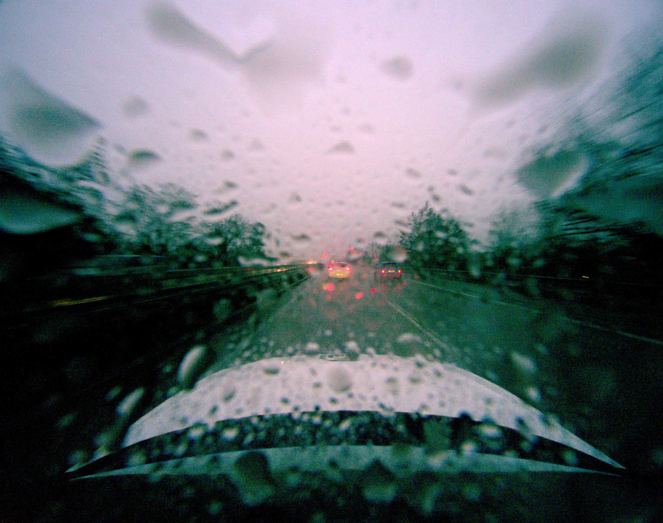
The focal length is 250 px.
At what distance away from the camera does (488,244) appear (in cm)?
2443

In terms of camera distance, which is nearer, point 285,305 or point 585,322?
point 585,322

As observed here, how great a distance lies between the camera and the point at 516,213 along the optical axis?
2388cm

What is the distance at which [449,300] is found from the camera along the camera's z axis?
9223 millimetres

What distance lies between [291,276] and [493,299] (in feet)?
51.4

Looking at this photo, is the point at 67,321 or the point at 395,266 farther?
the point at 395,266

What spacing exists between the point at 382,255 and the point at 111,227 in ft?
76.1

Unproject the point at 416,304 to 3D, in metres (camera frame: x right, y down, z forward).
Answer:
(2.70, 1.46, 8.34)

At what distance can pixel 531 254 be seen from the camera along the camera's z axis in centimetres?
1943

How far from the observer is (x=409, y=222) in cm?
4325

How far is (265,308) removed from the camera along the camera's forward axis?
8190mm

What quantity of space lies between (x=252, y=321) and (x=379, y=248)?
495 inches

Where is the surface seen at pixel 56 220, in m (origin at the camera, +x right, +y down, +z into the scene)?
(-22.57, -3.17, 20.04)

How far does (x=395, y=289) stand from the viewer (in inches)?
683

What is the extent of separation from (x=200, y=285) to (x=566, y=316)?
10.2m

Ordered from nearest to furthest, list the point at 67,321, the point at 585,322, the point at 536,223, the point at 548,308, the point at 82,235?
1. the point at 67,321
2. the point at 585,322
3. the point at 548,308
4. the point at 536,223
5. the point at 82,235

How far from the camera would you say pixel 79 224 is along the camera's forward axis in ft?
65.5

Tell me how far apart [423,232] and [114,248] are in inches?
1511

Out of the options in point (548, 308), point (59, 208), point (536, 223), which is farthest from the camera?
point (59, 208)

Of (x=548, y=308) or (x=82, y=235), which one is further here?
(x=82, y=235)

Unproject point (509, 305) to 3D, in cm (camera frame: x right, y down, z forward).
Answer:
(586, 151, 841)

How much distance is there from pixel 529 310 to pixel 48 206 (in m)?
28.1

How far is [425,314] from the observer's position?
698 centimetres
